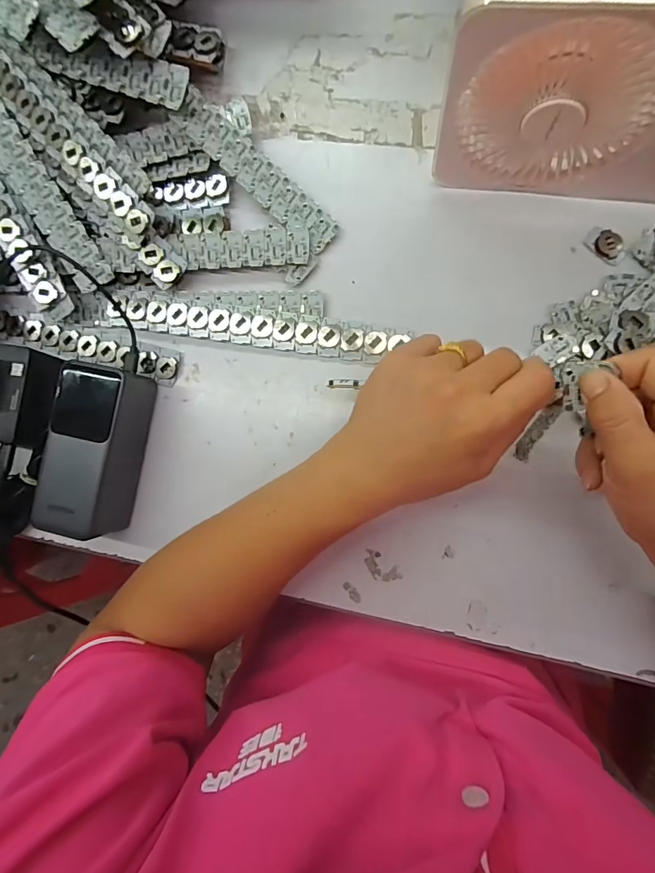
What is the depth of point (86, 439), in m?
0.30
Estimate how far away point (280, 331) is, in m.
0.34
